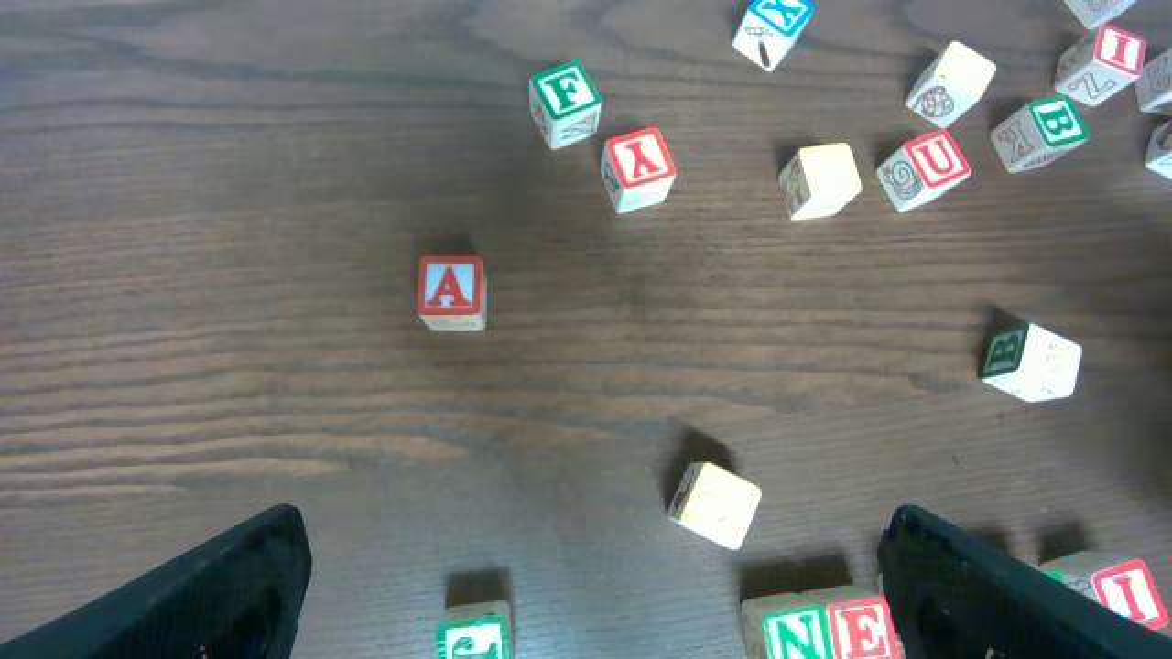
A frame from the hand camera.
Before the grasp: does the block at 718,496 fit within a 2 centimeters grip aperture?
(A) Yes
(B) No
B
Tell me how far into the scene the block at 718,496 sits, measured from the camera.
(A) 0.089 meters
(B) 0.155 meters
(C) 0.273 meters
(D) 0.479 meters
C
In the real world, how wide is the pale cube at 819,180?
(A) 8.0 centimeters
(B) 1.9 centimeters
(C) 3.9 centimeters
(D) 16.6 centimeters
C
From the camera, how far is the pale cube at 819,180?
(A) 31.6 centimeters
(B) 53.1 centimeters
A
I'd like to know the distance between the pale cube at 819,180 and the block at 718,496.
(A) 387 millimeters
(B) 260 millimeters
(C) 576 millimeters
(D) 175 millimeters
D
